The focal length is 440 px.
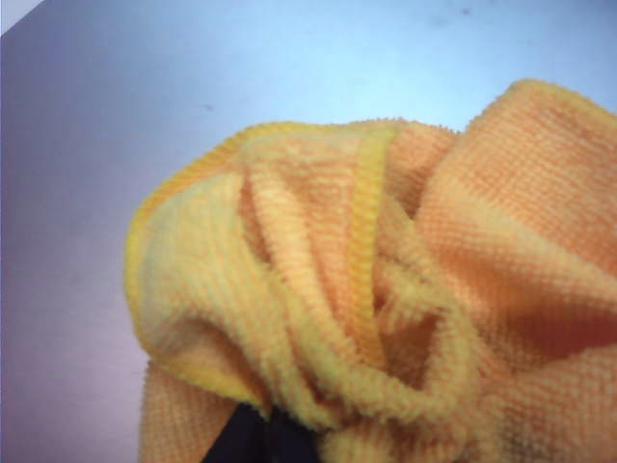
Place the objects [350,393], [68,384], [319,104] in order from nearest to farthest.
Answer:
1. [350,393]
2. [68,384]
3. [319,104]

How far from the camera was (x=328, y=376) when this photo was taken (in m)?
0.08

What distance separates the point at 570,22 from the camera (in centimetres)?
13.6

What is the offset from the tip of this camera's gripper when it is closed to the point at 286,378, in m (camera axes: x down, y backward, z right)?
(-0.010, 0.016, 0.004)

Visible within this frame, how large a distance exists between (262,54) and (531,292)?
0.11 metres

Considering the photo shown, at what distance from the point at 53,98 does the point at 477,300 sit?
135mm

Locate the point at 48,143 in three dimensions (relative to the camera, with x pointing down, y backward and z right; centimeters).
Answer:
(-2.6, -13.3, -8.0)

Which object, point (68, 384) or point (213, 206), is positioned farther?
point (68, 384)

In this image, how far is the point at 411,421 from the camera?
0.255 ft

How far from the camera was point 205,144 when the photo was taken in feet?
0.41

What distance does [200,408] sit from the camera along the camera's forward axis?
9.2cm

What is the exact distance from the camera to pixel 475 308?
9.1 cm

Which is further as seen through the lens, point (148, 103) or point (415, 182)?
point (148, 103)

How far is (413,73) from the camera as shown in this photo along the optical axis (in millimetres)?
138

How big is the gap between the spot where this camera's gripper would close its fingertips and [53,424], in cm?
6.0

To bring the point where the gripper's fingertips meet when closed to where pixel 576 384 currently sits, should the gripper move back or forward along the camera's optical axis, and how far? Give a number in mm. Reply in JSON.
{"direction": "back", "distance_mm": 19}

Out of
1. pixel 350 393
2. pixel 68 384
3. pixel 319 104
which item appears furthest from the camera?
pixel 319 104

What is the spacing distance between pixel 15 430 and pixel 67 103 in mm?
93

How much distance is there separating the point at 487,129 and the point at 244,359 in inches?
2.62

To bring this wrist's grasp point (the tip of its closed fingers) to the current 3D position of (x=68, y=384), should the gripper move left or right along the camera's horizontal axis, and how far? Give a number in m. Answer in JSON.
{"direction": "left", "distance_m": 0.054}

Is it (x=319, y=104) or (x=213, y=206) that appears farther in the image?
(x=319, y=104)

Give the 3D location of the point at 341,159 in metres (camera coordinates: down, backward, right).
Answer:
(-0.014, -0.085, 0.005)

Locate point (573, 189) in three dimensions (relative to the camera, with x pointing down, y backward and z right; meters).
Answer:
(-0.008, -0.086, 0.050)

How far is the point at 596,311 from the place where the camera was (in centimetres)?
7.8

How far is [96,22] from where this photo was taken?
0.463 feet

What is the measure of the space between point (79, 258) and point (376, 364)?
0.283 ft
